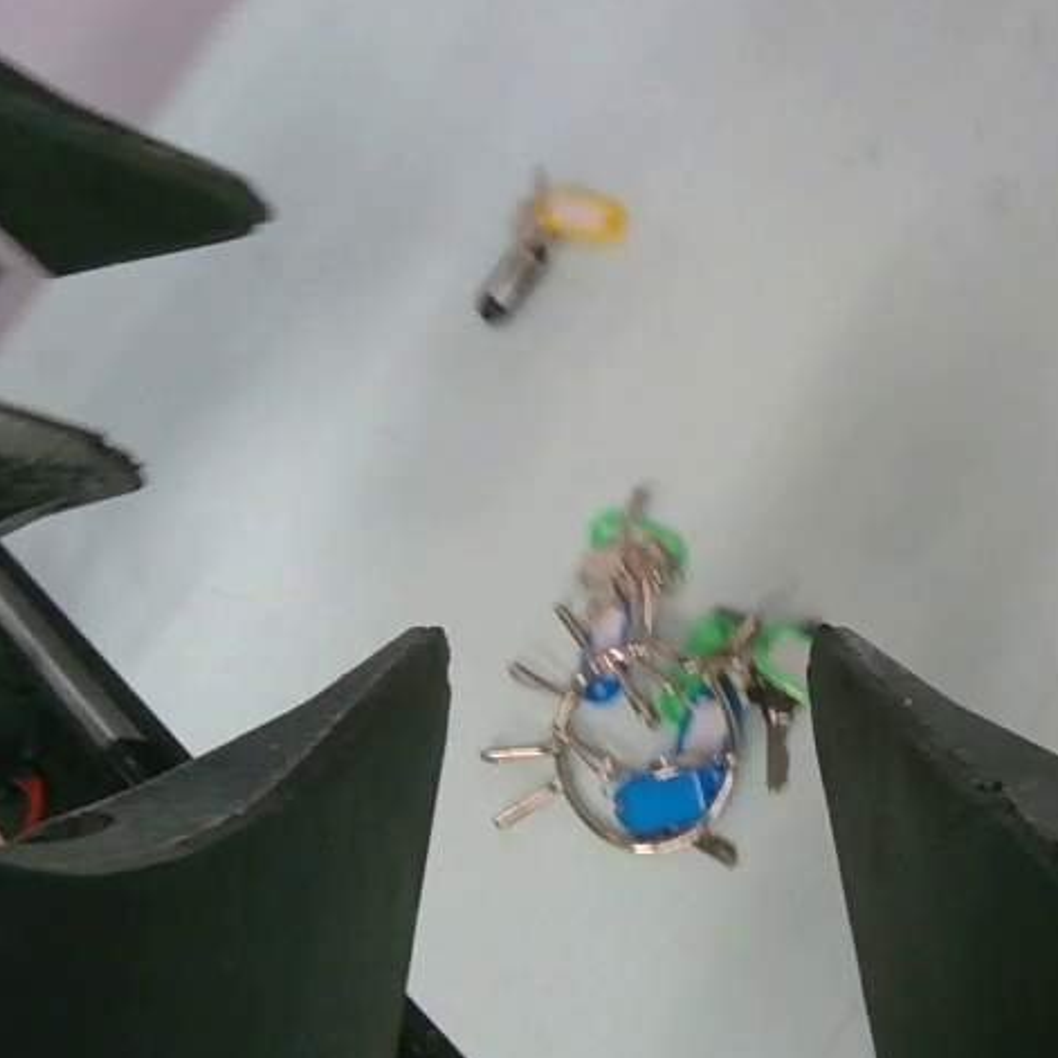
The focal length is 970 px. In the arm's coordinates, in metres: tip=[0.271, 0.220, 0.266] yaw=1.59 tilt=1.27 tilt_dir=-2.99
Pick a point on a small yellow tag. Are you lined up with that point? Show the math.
Small yellow tag: pixel (580, 214)
Going straight down, the gripper lands at: (890, 792)
Gap right in the picture ~ -0.125 m
Gap up in the picture ~ 0.286 m
Picture right, in the arm's axes = (cos(yaw), sin(yaw)) = (cos(1.59), sin(1.59)) = (-0.019, 1.000)
Picture up, in the arm's axes = (-sin(yaw), cos(yaw)) = (-1.000, -0.019)
Move = gap right * picture right + gap up * picture up = -0.125 * (-0.019, 1.000) + 0.286 * (-1.000, -0.019) = (-0.284, -0.130) m
Goal = tip + move = (0.271, 0.220) + (-0.284, -0.130) = (-0.013, 0.090) m
Length of the move = sqrt((-0.284)**2 + (-0.130)**2) = 0.312 m
Lined up (within 0.02 m)? 0.312 >= 0.02, so no
